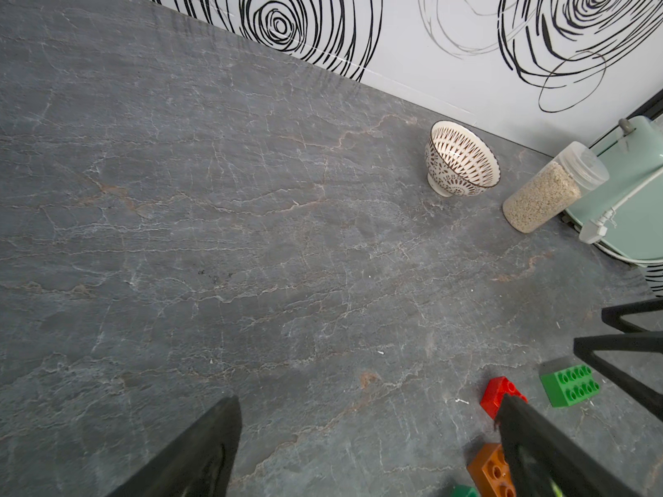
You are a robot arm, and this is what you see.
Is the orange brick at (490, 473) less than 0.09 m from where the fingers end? No
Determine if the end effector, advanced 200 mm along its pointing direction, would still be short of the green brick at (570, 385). No
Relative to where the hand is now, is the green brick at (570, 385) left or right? right
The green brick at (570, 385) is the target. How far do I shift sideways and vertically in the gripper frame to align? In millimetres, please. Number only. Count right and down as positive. 225, 175
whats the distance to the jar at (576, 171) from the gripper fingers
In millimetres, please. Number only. 408
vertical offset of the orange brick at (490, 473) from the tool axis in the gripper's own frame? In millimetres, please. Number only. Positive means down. 160
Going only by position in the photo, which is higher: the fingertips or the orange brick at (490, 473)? The fingertips
